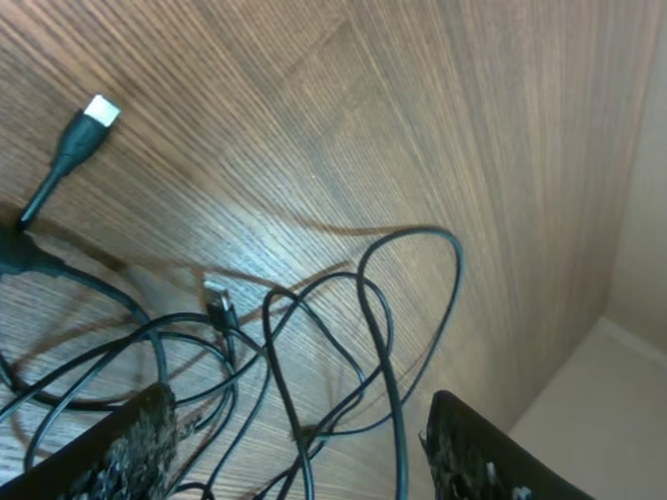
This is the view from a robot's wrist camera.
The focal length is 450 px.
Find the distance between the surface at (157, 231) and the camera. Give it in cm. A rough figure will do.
18

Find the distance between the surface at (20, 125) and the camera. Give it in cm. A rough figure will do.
13

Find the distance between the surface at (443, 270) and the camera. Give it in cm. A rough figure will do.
36

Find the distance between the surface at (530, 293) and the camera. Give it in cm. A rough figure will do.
54

